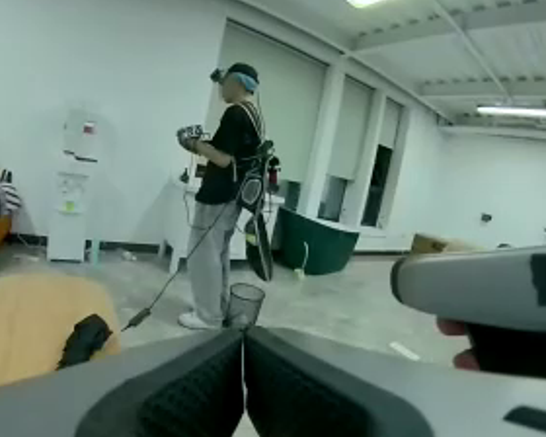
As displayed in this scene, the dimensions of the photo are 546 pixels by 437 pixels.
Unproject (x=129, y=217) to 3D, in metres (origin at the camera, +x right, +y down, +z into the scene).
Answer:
(-1.249, 0.006, 2.386)

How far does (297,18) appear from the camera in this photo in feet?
8.596

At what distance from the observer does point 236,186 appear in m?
1.492

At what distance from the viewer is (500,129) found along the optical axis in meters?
4.074

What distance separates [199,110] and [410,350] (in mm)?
2588

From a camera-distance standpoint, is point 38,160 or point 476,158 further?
point 476,158

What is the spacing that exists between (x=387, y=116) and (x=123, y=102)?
147.58 inches

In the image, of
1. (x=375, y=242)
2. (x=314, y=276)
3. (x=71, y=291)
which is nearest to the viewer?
(x=71, y=291)

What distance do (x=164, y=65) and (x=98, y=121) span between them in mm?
782

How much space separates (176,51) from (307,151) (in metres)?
1.899

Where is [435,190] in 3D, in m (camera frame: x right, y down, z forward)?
(3.106, -0.495, 5.266)

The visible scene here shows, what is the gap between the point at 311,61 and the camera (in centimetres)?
321.6

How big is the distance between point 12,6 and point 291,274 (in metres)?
3.390

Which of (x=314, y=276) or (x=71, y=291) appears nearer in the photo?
(x=71, y=291)

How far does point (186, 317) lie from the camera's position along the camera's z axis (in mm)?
1695

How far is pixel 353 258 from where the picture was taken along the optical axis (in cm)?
404.0

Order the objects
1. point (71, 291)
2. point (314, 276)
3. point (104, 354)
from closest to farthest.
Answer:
point (104, 354), point (71, 291), point (314, 276)

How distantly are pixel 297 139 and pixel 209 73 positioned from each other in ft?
4.343

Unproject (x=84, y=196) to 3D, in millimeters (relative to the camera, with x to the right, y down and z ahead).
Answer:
(-1381, -147, 1902)

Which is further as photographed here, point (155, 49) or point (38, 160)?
point (155, 49)

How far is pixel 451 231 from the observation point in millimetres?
5018

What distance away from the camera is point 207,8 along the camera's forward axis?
7.481ft

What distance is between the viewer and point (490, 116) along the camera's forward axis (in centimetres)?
437.3
